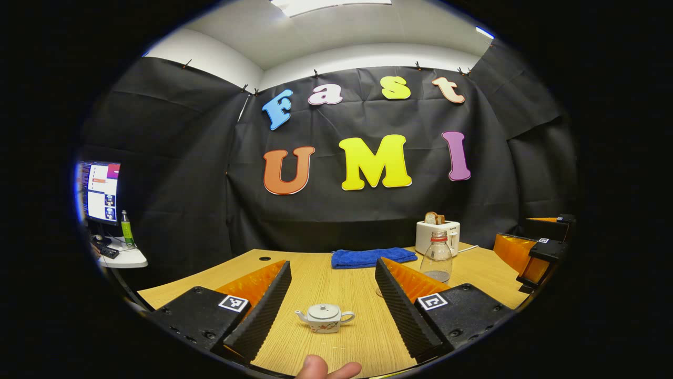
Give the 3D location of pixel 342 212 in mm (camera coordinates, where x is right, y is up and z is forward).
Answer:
(32, -112, 768)

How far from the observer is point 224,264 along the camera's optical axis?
1.597 feet

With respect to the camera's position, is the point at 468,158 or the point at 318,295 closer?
the point at 318,295

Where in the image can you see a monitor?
(99, 192)

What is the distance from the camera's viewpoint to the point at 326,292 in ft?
1.23

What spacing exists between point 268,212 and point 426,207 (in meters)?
0.80

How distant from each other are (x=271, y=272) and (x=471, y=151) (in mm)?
1024

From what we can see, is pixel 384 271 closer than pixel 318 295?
Yes

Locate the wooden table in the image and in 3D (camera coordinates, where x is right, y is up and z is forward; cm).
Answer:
[336,285], at (0.3, -31.3, 42.1)

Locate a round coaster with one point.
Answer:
(378, 292)

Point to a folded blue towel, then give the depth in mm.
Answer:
[373, 258], 579 mm

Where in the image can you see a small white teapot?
(325, 318)

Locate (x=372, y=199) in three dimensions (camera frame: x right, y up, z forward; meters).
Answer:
(0.170, -0.042, 0.754)

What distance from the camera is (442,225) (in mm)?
504

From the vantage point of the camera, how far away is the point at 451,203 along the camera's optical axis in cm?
67.9

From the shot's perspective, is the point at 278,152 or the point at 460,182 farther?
the point at 278,152

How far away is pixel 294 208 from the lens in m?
0.81

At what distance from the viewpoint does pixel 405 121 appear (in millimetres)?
769

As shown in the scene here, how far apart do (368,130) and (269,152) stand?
22.66 inches

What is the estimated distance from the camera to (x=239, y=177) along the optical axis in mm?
869

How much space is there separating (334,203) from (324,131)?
17.78 inches

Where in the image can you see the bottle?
(436, 258)

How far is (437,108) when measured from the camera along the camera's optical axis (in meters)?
0.73
